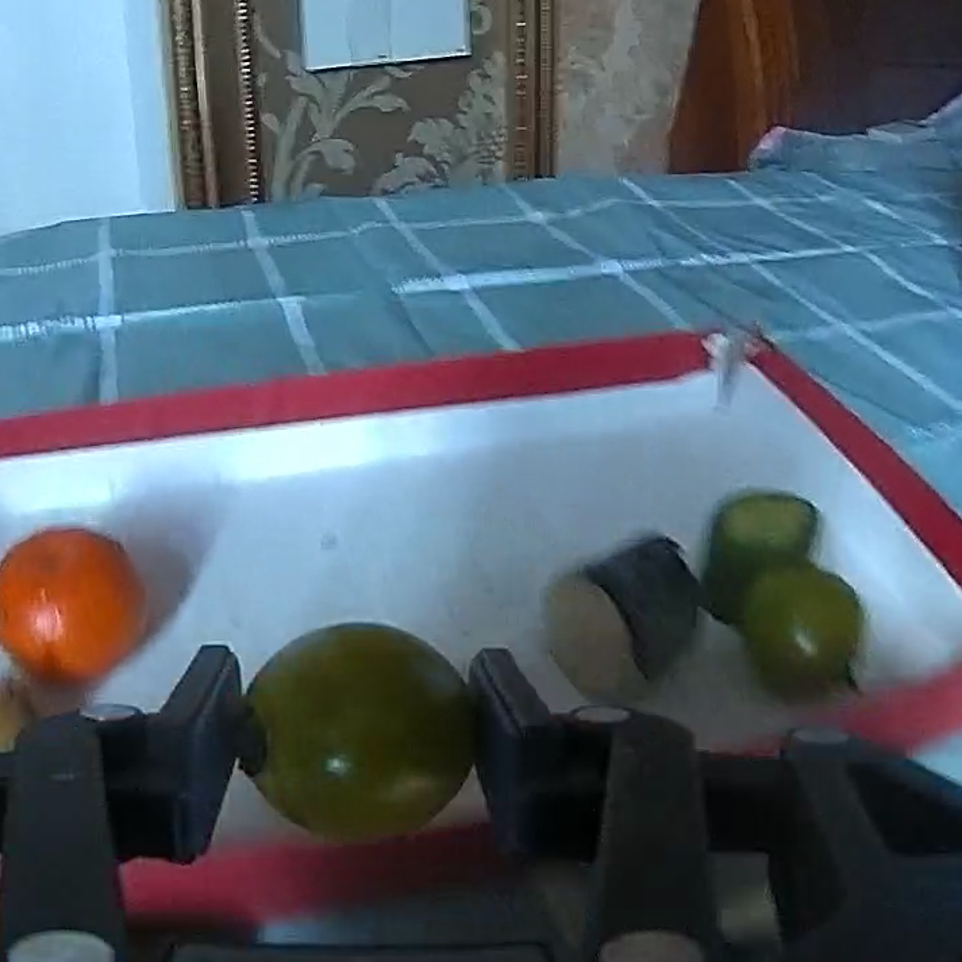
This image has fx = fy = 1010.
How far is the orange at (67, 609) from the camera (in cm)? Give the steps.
True span ≈ 4.1 cm
Endpoints: (31, 535), (100, 674)
Span in pixels = √((100 - 31)² + (674 - 535)²) = 155 px
Distance from the camera = focal length × true span / span in pixels = 1010 × 4.1 / 155 = 26.7 cm
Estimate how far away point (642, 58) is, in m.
1.10
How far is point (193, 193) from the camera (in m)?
0.84
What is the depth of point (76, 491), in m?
0.34
